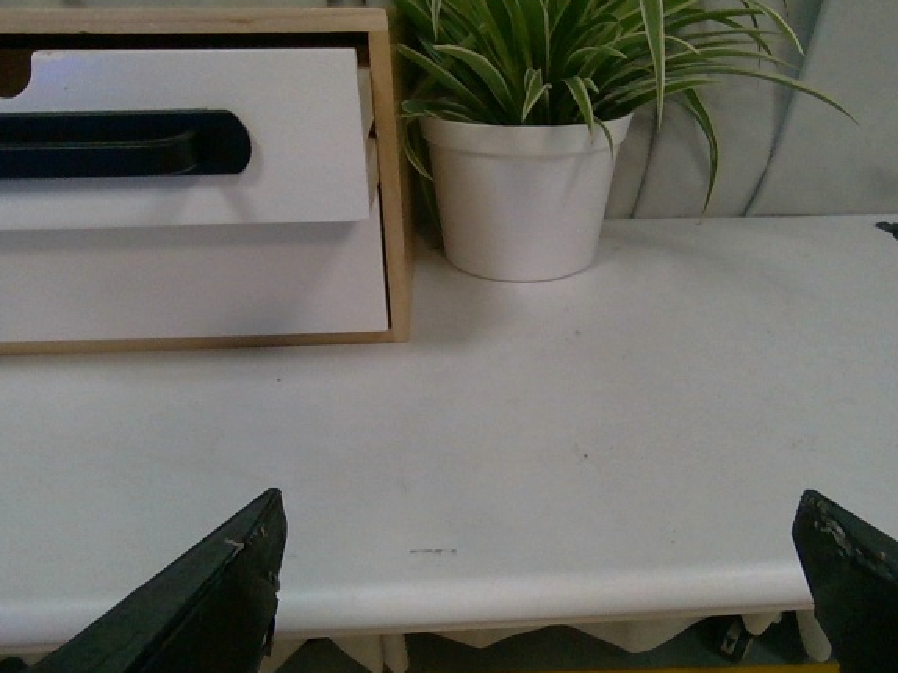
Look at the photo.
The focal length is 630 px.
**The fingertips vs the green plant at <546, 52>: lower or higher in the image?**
lower

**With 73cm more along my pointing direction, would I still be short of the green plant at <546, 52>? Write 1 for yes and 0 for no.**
0

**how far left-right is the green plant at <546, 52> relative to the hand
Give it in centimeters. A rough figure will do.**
right: 4cm

